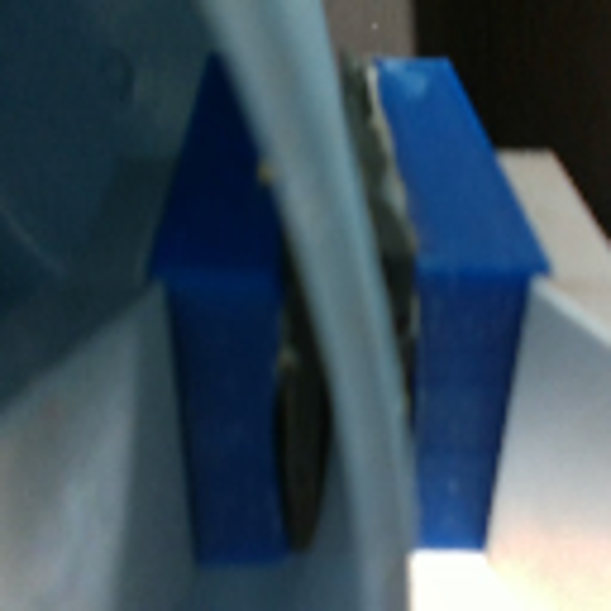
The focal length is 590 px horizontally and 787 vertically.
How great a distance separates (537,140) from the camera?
0.662 metres

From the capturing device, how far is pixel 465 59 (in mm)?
638

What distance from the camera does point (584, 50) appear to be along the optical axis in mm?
648

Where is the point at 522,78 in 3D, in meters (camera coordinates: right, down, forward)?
(0.235, -0.183, 0.645)

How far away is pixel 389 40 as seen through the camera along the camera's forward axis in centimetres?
61.4

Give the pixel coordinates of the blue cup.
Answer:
[346,360]

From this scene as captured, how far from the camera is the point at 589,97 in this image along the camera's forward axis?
653mm

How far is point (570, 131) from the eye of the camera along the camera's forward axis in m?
0.658

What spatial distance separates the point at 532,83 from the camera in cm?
64.6

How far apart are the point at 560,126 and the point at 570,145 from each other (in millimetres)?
20

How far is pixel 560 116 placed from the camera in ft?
2.146

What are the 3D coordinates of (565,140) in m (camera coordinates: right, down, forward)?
(0.288, -0.136, 0.660)
